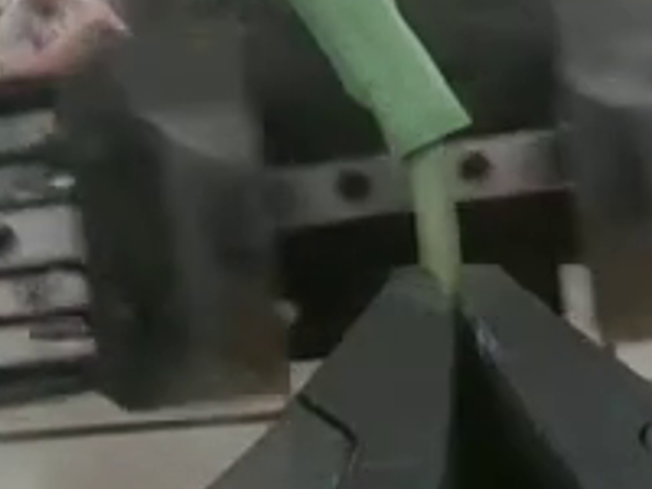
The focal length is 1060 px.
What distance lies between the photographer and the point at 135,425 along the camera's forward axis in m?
2.90

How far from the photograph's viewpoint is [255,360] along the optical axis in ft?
0.51

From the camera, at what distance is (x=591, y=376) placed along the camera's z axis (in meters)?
0.08

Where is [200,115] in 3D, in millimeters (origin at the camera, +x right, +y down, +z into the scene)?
(-18, -19, 154)

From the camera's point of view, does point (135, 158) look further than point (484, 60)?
No

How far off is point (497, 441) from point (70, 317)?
11.3cm

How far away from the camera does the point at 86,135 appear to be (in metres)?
0.16

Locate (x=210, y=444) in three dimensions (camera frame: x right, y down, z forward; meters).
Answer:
(-0.292, 0.502, 2.771)

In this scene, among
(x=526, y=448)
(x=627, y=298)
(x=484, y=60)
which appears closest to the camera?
(x=526, y=448)

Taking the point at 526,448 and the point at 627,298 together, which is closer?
the point at 526,448

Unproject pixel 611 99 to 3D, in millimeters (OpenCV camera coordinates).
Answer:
(41, -21, 151)

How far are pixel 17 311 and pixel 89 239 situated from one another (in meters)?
0.03

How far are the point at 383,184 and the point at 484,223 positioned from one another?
0.059ft

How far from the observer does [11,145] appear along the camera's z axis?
0.604ft

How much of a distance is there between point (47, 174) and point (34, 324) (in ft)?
0.08

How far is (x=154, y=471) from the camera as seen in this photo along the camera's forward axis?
2662 mm

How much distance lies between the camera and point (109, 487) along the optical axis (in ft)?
8.51

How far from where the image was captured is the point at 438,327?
0.09m

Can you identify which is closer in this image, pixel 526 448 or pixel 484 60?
pixel 526 448

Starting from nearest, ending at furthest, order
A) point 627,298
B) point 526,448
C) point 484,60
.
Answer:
1. point 526,448
2. point 627,298
3. point 484,60

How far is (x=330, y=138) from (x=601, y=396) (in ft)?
0.34

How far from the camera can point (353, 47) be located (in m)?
0.11
